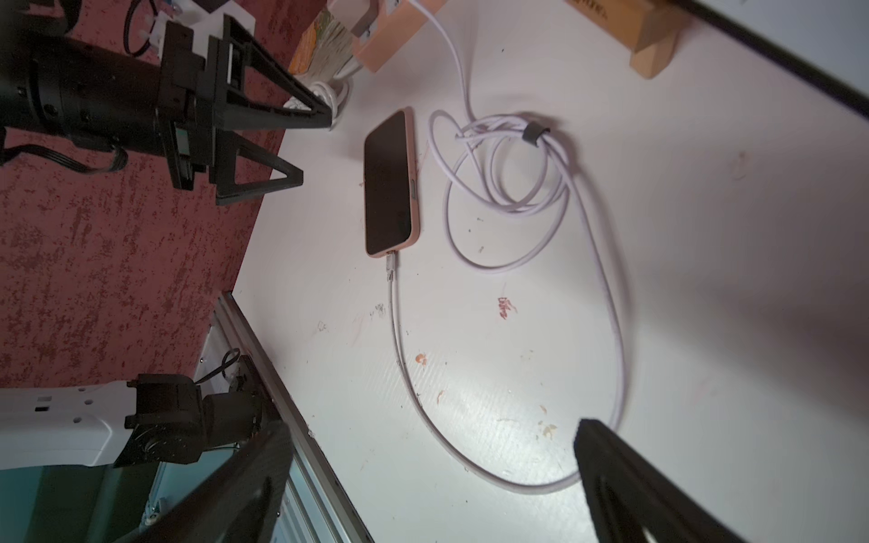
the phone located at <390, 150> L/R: left
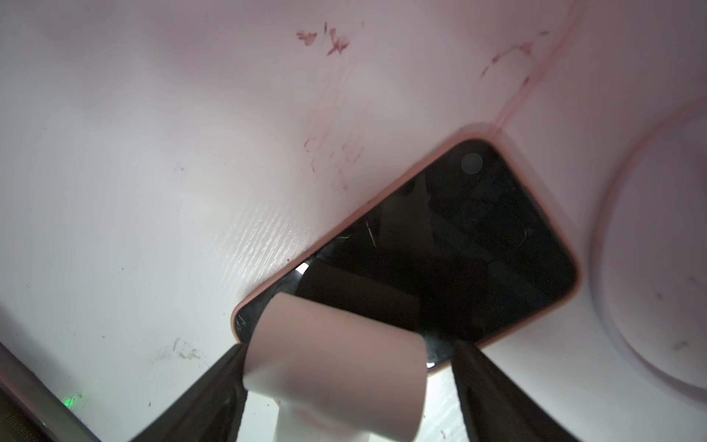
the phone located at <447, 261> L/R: right
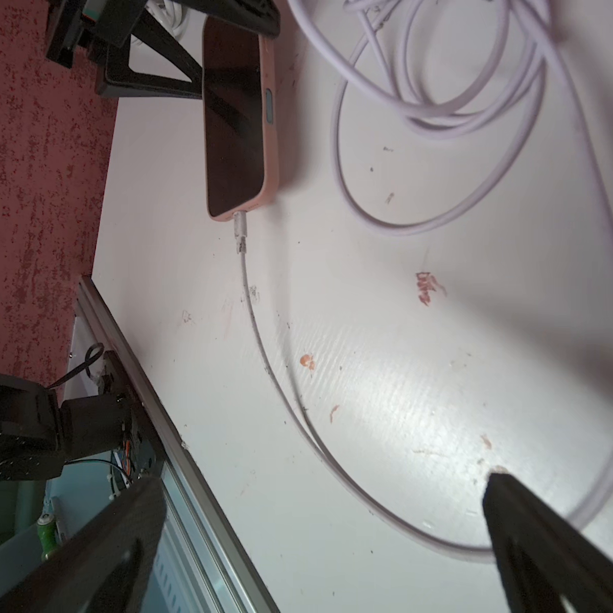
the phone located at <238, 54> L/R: left
